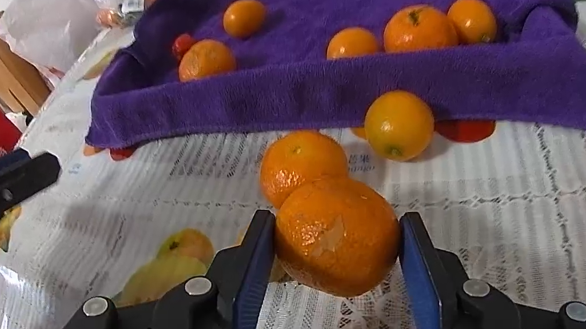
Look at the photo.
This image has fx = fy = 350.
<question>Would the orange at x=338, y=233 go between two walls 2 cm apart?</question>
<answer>No.</answer>
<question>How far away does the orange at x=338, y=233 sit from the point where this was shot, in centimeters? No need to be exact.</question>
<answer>10 cm.</answer>
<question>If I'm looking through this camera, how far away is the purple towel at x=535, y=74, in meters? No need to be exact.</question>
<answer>0.16 m.</answer>
